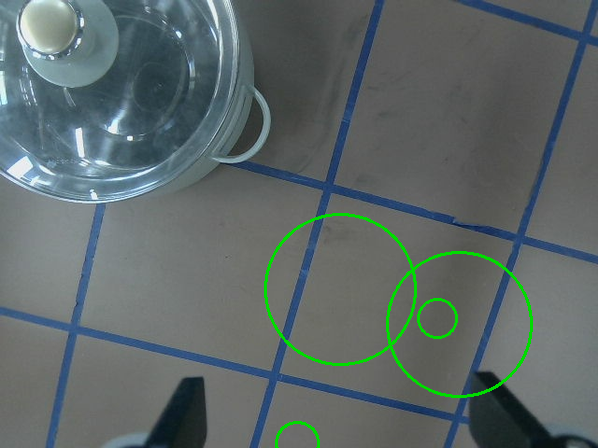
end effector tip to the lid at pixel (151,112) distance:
333 mm.
